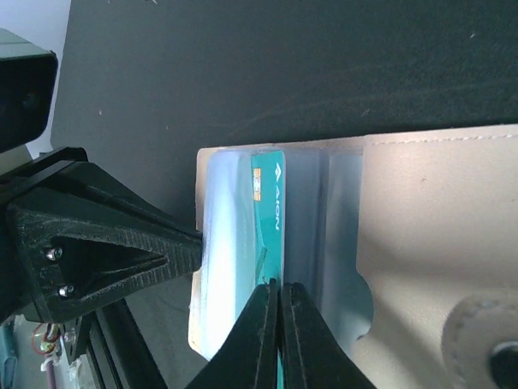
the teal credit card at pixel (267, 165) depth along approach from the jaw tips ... 22 millimetres
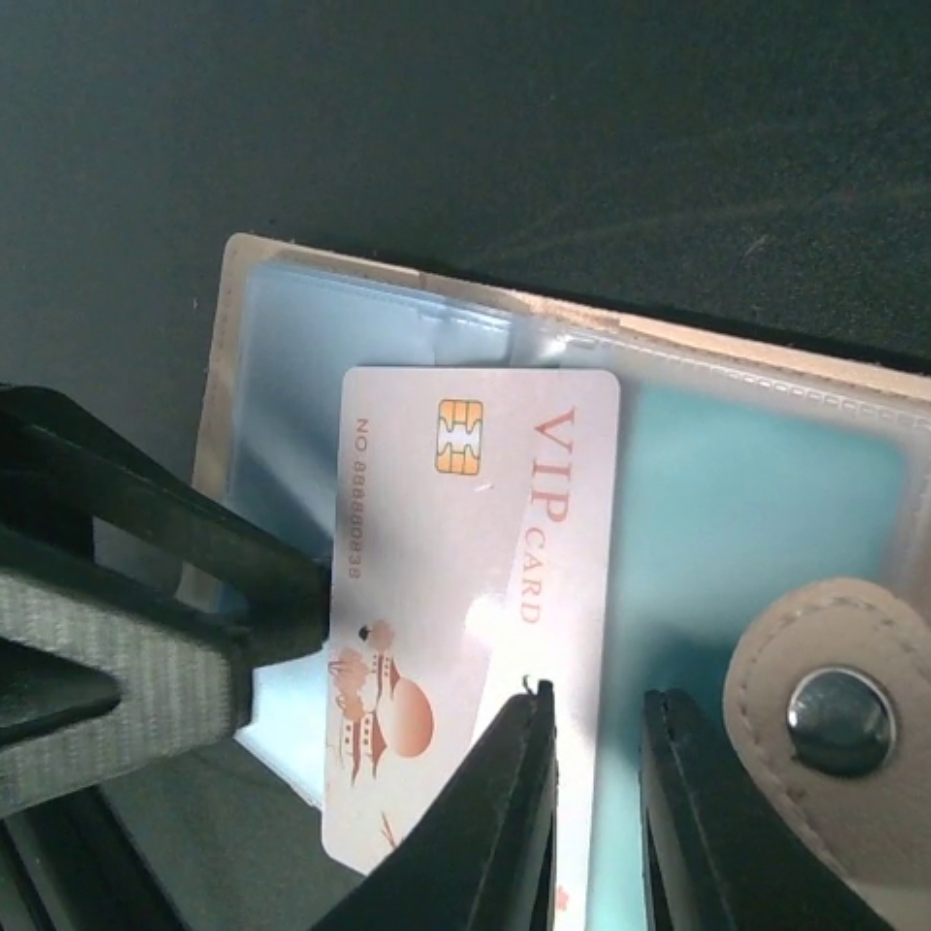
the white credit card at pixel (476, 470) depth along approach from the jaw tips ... 32 millimetres
